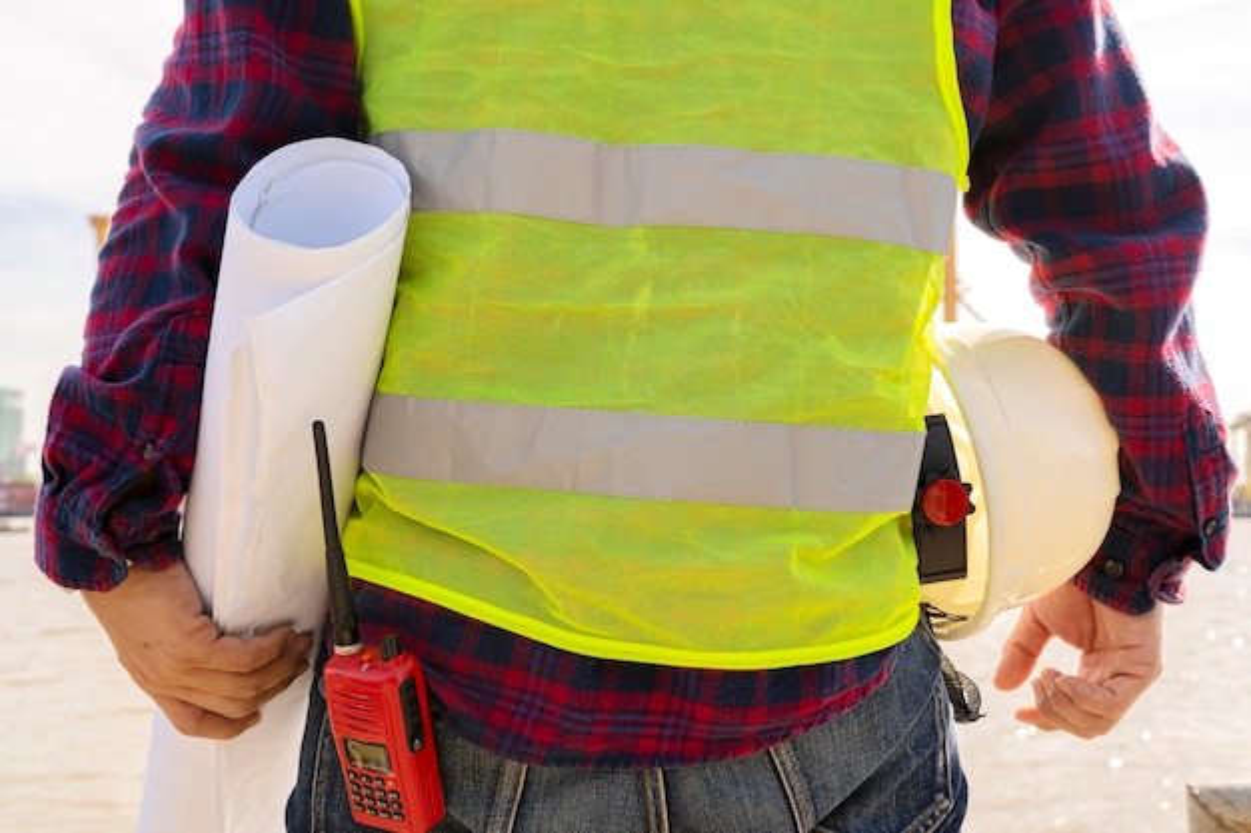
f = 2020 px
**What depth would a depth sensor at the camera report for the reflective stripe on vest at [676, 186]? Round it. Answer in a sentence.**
The reflective stripe on vest at [676, 186] sits about 1.3m away.

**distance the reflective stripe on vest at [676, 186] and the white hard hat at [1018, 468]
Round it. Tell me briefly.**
Somewhere around 0.3m.

